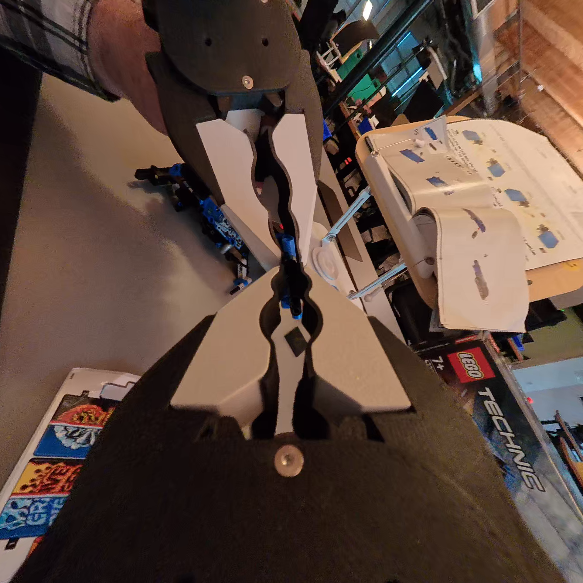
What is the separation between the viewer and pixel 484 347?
0.773 feet

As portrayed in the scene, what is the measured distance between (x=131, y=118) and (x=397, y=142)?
1.236ft

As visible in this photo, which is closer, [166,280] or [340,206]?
[166,280]

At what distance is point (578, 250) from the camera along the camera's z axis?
33.5 centimetres

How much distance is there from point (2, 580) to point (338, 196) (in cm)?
82.1

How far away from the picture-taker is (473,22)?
4.280m

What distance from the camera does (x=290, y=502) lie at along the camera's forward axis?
44 mm

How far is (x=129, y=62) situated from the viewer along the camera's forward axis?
0.159 meters

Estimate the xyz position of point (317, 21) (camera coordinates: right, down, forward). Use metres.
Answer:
(0.213, -2.184, 1.980)

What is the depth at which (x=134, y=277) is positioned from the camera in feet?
0.719

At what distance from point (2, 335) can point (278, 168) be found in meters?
0.197

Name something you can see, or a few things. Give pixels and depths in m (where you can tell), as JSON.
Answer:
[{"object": "black pin", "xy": [292, 285]}, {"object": "open booklet", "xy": [473, 221], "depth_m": 0.293}, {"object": "plaid sleeve", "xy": [53, 40], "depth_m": 0.165}]

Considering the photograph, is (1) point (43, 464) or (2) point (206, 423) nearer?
(2) point (206, 423)

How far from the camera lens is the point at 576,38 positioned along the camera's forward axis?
130.60 inches

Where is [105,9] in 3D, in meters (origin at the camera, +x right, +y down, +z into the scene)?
(-0.118, -0.178, 0.155)

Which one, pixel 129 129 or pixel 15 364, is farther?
pixel 129 129

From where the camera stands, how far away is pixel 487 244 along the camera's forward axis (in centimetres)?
28.9

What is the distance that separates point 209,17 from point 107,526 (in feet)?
0.622
